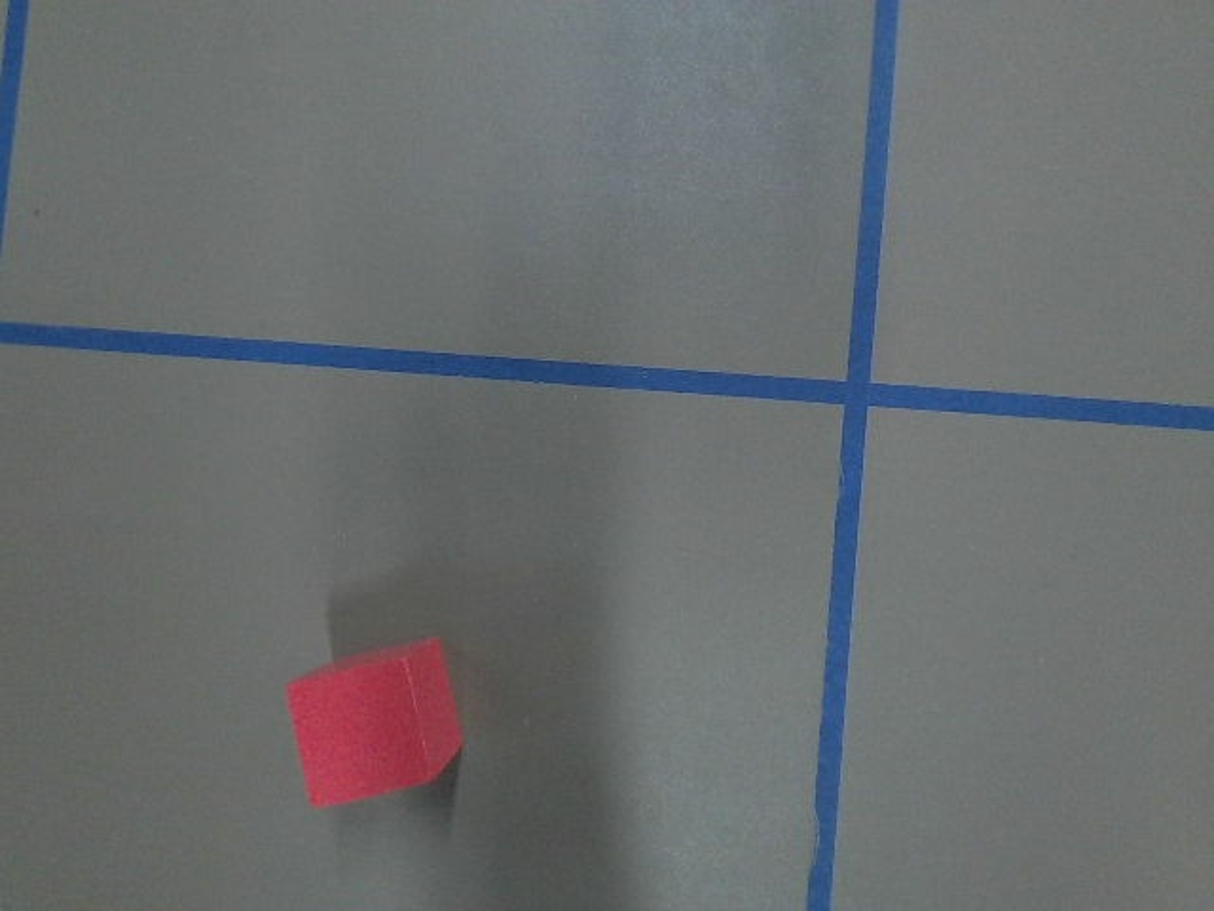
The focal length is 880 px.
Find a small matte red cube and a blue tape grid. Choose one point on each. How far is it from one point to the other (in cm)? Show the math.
Small matte red cube: pixel (372, 712), depth ≈ 34.0 cm
Blue tape grid: pixel (858, 393), depth ≈ 38.4 cm
Difference across the image ≈ 23.8 cm
Depth difference = 38.4 − 34.0 = 4.4 cm
Straight-line distance = √(difference across the image² + depth difference²) = √(23.8² + 4.4²) = 24.2 cm
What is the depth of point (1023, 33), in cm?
38.3
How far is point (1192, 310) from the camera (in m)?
0.377
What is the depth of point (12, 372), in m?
0.407
